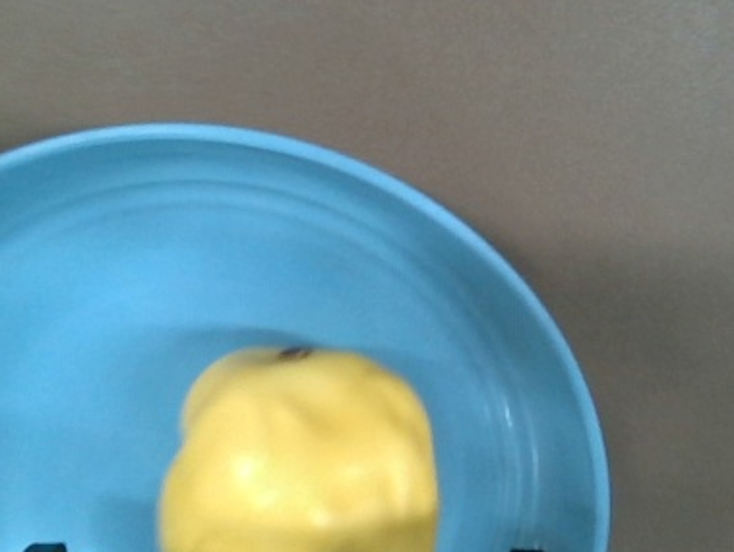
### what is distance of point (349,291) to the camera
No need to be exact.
around 18 cm

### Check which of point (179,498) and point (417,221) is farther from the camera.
point (417,221)

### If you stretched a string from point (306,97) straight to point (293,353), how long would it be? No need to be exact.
around 6 cm

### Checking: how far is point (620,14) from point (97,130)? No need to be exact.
around 12 cm

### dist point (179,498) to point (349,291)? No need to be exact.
around 6 cm

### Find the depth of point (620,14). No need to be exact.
around 18 cm

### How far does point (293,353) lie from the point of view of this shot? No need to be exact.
around 17 cm

